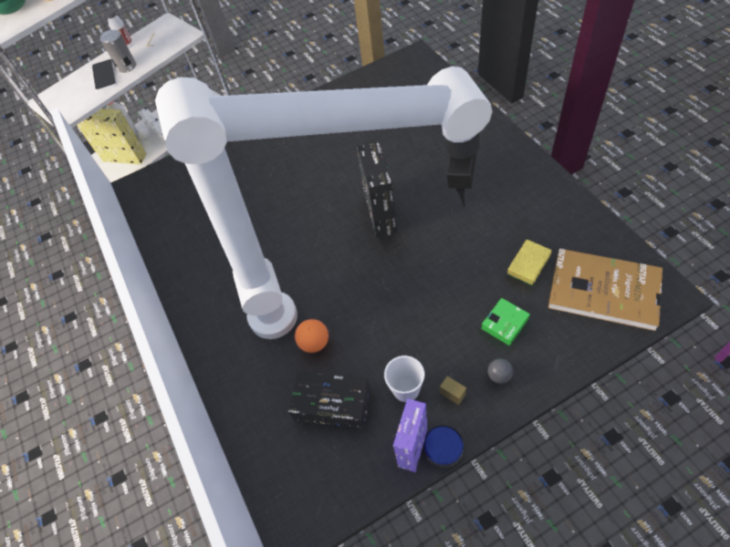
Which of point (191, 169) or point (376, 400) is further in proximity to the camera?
point (376, 400)

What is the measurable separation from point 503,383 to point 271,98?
803 mm

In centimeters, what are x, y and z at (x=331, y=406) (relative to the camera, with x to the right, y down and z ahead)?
(-7.5, 29.8, 127.6)

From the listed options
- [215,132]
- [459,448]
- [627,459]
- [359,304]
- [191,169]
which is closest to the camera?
[215,132]

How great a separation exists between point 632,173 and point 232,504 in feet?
7.52

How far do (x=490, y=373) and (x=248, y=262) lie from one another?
599mm

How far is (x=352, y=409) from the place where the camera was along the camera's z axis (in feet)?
4.15

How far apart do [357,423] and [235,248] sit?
47.4 cm

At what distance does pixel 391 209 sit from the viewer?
1.50 m

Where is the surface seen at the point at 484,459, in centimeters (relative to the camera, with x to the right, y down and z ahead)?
(41.8, 65.4, 199.4)

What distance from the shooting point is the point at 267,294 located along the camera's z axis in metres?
1.30

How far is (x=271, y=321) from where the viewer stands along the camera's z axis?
1.43 m

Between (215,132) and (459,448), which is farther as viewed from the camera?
(459,448)

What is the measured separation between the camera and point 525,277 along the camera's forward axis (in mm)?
1443

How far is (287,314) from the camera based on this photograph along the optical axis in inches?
57.09

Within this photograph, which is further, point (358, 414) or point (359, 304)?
point (359, 304)

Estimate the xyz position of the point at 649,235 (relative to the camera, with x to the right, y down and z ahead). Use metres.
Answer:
(1.207, -0.161, 2.415)

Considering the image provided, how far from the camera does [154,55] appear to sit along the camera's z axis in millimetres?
1935

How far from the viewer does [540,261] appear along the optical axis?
1459 millimetres

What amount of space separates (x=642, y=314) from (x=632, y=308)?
2.6 centimetres

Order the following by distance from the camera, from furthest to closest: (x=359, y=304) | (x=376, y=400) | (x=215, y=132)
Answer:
(x=359, y=304)
(x=376, y=400)
(x=215, y=132)

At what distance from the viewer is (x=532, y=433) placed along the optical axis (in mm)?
2025

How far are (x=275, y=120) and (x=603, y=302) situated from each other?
91.0 centimetres
